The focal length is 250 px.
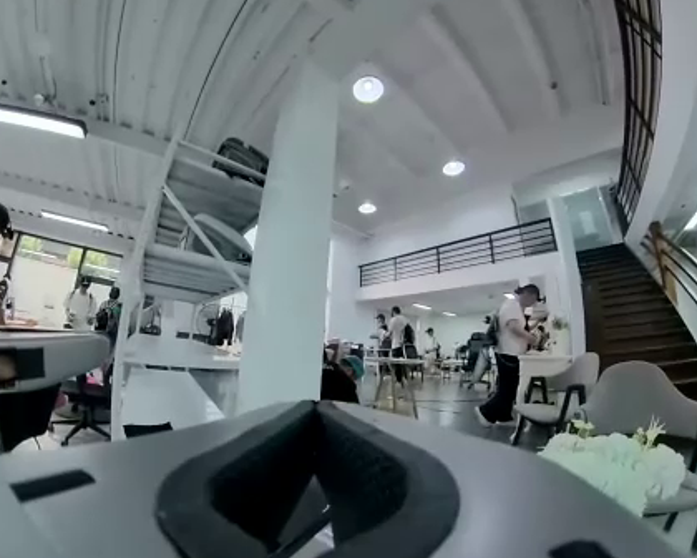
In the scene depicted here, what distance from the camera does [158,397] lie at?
52.22 inches

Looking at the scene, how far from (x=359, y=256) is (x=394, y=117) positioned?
4.09m

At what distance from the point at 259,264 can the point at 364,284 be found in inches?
266.29

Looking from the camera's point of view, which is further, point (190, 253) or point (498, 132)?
point (498, 132)

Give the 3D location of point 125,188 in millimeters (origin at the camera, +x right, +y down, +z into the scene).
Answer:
(-2992, -1259, 2521)

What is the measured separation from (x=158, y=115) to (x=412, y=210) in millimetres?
6247

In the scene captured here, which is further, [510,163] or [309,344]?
[510,163]

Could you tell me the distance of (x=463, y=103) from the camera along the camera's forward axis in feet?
14.26

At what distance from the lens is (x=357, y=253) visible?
25.280 feet

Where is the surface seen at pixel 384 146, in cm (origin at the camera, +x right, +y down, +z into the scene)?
(86.7, -303.5, 542.4)

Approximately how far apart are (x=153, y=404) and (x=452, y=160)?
7.10 meters

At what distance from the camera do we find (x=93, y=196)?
256.2 cm

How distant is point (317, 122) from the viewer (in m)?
1.10

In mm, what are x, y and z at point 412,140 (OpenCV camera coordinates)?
(1522, -3181, 5350)

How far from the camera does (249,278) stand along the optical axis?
1.03 metres

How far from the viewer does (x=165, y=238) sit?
167.8 centimetres

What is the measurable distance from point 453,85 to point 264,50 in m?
4.32

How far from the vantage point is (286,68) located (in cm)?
139.6

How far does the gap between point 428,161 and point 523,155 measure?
2299 millimetres

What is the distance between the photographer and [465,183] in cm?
590.2

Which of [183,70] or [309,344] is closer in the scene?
[309,344]

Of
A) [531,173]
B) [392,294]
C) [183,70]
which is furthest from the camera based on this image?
[392,294]

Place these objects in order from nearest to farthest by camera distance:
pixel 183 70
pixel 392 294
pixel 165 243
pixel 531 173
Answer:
pixel 183 70 < pixel 165 243 < pixel 531 173 < pixel 392 294
